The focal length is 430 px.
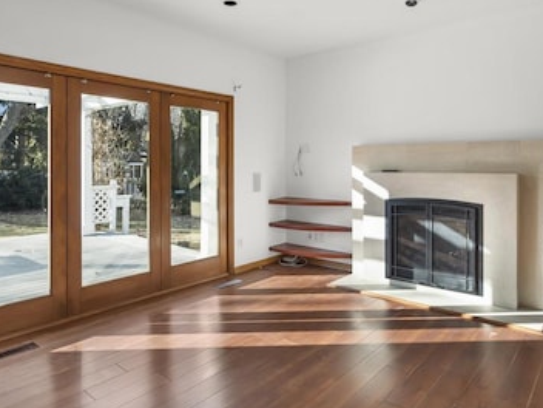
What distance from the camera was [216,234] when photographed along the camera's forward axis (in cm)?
499

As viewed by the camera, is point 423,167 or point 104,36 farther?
point 423,167

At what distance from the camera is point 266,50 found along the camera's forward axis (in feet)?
17.1

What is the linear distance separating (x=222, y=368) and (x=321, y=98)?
142 inches

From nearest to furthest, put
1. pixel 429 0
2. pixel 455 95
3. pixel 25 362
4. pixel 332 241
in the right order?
pixel 25 362 → pixel 429 0 → pixel 455 95 → pixel 332 241

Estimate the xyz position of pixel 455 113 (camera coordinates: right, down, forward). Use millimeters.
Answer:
(1888, -933, 4260)

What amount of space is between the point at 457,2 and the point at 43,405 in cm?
423

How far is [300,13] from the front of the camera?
12.8 ft

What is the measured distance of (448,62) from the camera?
4.27m

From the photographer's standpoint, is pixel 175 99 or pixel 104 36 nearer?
pixel 104 36

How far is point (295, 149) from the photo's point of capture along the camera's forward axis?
18.6 feet

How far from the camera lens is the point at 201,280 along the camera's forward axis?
4.81 m

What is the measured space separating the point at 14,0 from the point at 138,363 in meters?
2.78

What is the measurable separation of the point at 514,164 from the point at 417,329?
173cm

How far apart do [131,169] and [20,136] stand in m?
0.98

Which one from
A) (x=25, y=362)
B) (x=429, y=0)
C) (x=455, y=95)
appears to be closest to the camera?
(x=25, y=362)

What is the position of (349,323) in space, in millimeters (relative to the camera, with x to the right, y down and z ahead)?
(642, 962, 3551)

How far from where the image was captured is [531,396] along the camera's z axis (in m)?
2.43

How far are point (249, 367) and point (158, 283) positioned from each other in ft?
6.07

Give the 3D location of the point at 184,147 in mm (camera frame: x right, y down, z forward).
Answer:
(-926, -617, 4552)

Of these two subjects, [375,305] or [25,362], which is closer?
[25,362]

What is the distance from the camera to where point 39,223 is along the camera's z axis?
3.51 meters

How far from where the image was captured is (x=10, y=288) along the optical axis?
3.37m
